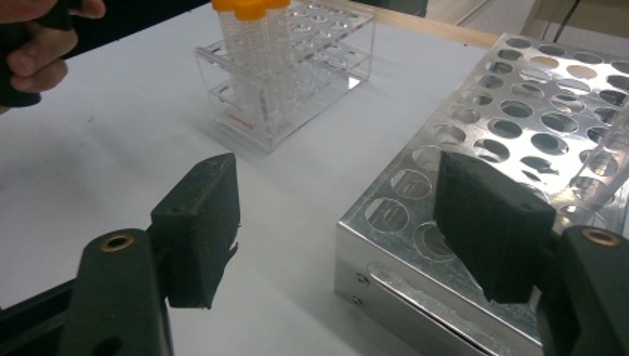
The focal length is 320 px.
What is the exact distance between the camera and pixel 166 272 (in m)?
0.072

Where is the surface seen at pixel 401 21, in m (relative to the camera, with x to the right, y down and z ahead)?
(0.138, -0.248, 0.504)

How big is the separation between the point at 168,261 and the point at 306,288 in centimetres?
14.1

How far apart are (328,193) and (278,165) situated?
5.2 cm

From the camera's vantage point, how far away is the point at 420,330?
0.158 meters

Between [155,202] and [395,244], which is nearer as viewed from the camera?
[395,244]

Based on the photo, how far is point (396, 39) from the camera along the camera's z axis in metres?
0.422

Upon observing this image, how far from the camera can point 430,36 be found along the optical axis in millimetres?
425

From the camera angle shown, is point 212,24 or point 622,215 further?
point 212,24

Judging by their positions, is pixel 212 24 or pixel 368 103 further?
pixel 212 24

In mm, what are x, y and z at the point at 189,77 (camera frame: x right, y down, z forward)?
(-145, -118, 374)

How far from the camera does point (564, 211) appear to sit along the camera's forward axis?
14.4cm

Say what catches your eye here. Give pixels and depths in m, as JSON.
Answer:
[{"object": "metal rack", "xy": [414, 257], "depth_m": 0.132}]

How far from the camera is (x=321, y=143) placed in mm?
291

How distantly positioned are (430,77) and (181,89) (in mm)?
278

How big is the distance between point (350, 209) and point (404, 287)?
43 millimetres

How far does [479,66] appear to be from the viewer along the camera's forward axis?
0.233m

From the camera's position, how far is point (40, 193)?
26.0cm
